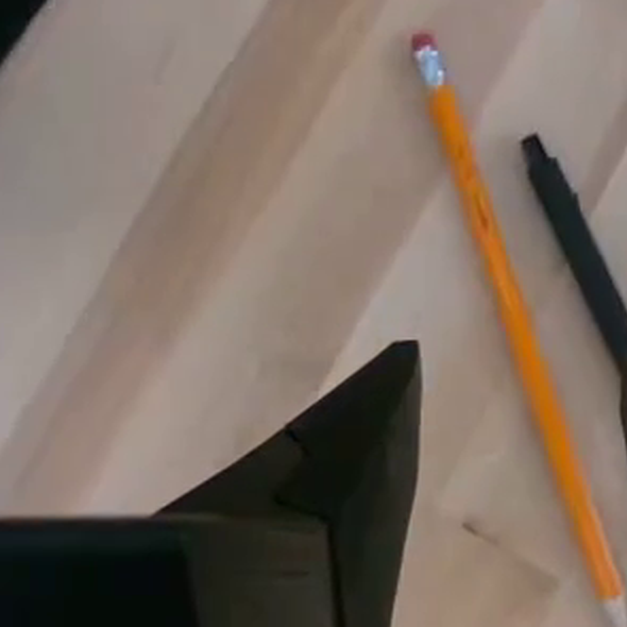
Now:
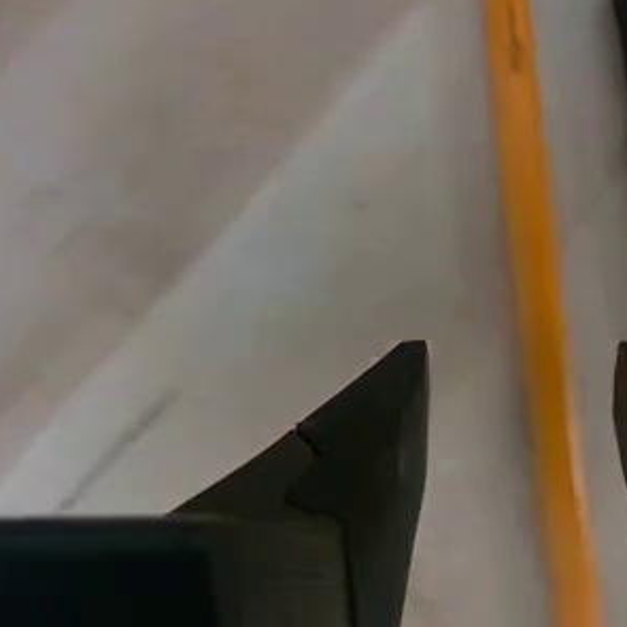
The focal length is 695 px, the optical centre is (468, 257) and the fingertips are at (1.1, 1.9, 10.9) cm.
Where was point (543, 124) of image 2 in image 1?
[507, 254]
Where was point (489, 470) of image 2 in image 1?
[516, 453]
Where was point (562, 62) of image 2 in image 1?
[510, 218]
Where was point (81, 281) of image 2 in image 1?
[273, 392]
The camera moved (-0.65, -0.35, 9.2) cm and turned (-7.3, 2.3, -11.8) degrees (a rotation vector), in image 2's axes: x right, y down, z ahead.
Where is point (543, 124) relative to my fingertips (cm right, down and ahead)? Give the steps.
In image 1: (507, 254)
Lens distortion: small
Corrected for the turn = (507, 254) rotated by (7.3, -2.3, 11.8) degrees = (488, 171)
Shift in x = 488 - 543 = -55 px
Pixels from centre = 488 - 468 = 20 px
Depth = (focal length * move right - pixels from centre * move ahead) / shift = (695 * (-0.65) - 20 * 9.2) / (-55) = (-451.75 - 184) / (-55) = -635.75 / (-55) = 11.6 cm
Right of the camera = (x - centre x) * depth / focal length = (543 - 468) * 11.6 / 695 = 1.3 cm
Down from the camera = (y - centre y) * depth / focal length = (124 - 257) * 11.6 / 695 = -2.2 cm
From the fingertips = (right, down, depth) - fingertips = (1.3, -2.2, 11.6) - (1.1, 1.9, 10.9) = (0.2, -4.1, 0.7) cm
Is that point where the fingertips would close? no
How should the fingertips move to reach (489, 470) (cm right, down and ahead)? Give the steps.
In image 1: (516, 453)
Lens distortion: small
Corrected for the turn = (516, 453) rotated by (7.3, -2.3, 11.8) degrees = (456, 363)
Shift in y = 363 - 470 = -107 px
Pixels from centre = 363 - 257 = 106 px
Depth = (focal length * move down - pixels from centre * move ahead) / shift = (695 * (-0.35) - 106 * 9.2) / (-107) = (-243.25 - 975.2) / (-107) = -1218.45 / (-107) = 11.4 cm
Right of the camera = (x - centre x) * depth / focal length = (489 - 468) * 11.4 / 695 = 0.3 cm
Down from the camera = (y - centre y) * depth / focal length = (470 - 257) * 11.4 / 695 = 3.5 cm
From the fingertips = (right, down, depth) - fingertips = (0.3, 3.5, 11.4) - (1.1, 1.9, 10.9) = (-0.8, 1.6, 0.5) cm
Is that point where the fingertips would close? maybe
